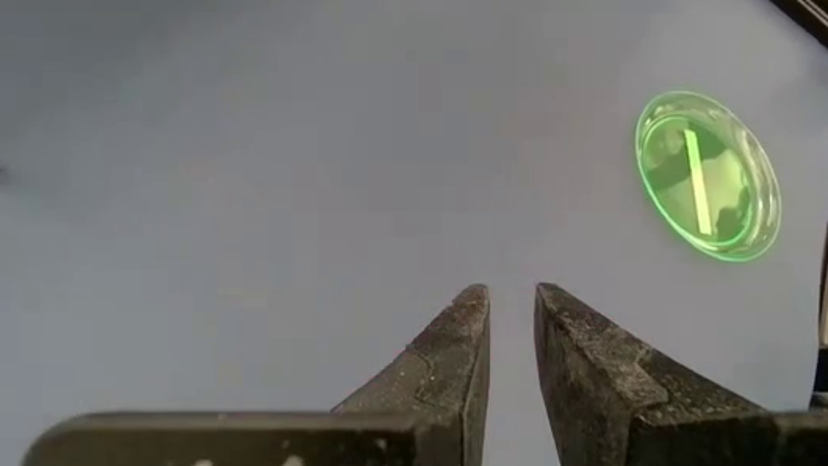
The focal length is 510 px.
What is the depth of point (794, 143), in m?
0.502
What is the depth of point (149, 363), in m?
0.239
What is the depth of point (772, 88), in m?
0.522
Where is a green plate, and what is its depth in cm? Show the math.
Pixel: (706, 171)
Edges: (644, 112), (773, 242)
Size in pixels = sqrt((773 - 644)**2 + (242 - 112)**2) = 183 px
Real size ~ 15.5 cm
Depth = focal length * real size / size in pixels = 510 * 15.5 / 183 = 43.2 cm
